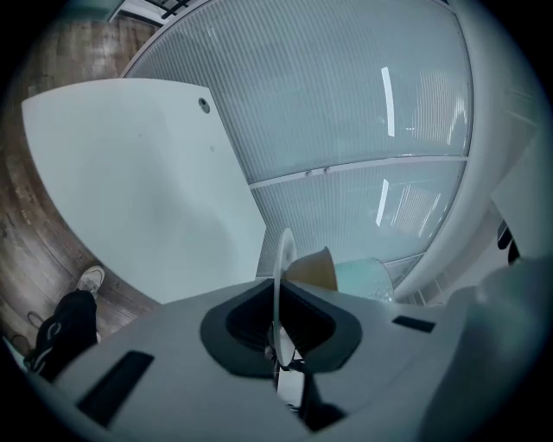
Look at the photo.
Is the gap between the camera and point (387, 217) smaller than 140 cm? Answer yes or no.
yes
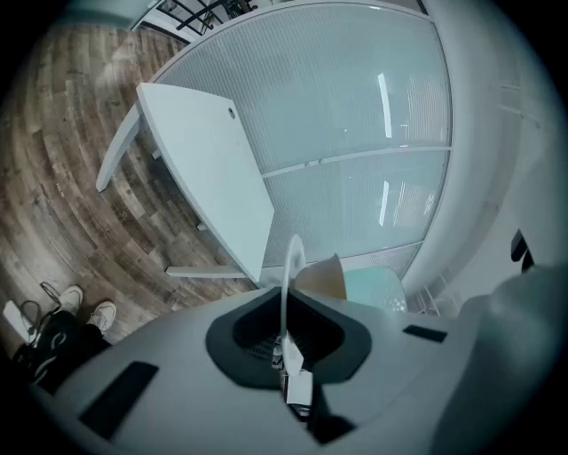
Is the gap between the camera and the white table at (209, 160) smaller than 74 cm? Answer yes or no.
yes
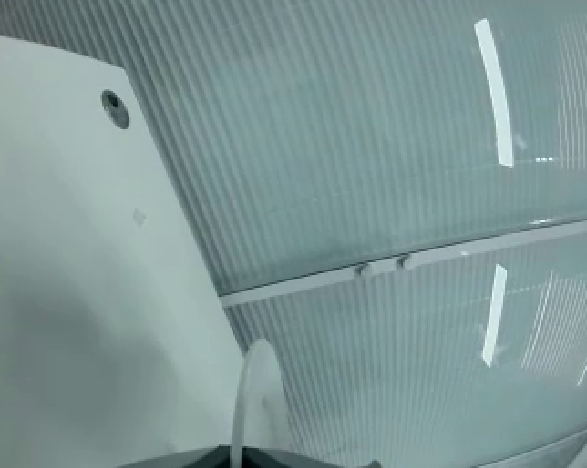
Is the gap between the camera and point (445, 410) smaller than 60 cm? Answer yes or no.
no
